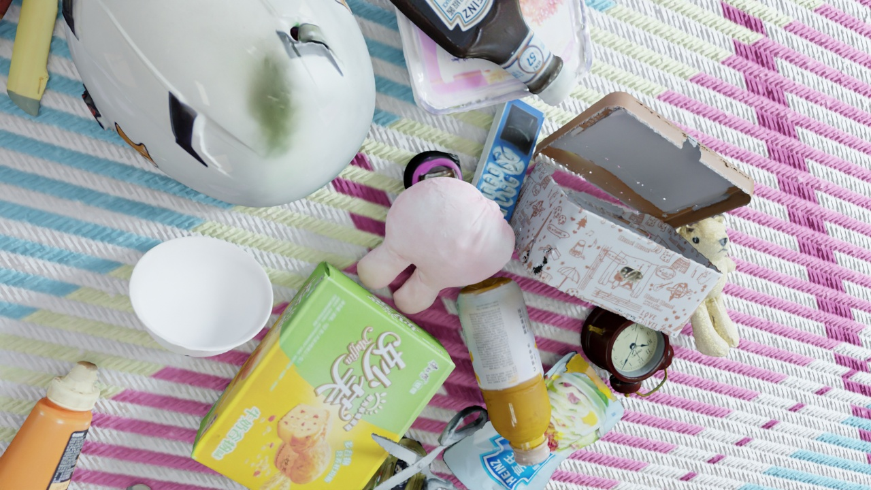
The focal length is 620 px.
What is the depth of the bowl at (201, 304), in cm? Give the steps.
Opposite edges: (129, 296), (273, 296)
Physical size parallel to the image plane ≈ 12.9 cm
Size in pixels = 273 − 129 = 144 px
Depth = focal length × physical size ÷ size in pixels = 620 × 12.9 ÷ 144 = 55.5 cm
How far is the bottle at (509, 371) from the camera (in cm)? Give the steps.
Opposite edges: (483, 280), (534, 464)
Physical size parallel to the image plane ≈ 19.3 cm
Size in pixels = √((534 − 483)² + (464 − 280)²) = 191 px
Depth = focal length × physical size ÷ size in pixels = 620 × 19.3 ÷ 191 = 62.6 cm
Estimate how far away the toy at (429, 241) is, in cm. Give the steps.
Opposite edges: (481, 192), (395, 305)
Physical size parallel to the image plane ≈ 13.4 cm
Size in pixels = √((481 − 395)² + (305 − 192)²) = 142 px
Depth = focal length × physical size ÷ size in pixels = 620 × 13.4 ÷ 142 = 58.5 cm
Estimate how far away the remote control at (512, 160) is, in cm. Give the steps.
Opposite edges: (524, 102), (491, 200)
Physical size parallel to the image plane ≈ 10.1 cm
Size in pixels = √((524 − 491)² + (200 − 102)²) = 103 px
Depth = focal length × physical size ÷ size in pixels = 620 × 10.1 ÷ 103 = 60.8 cm
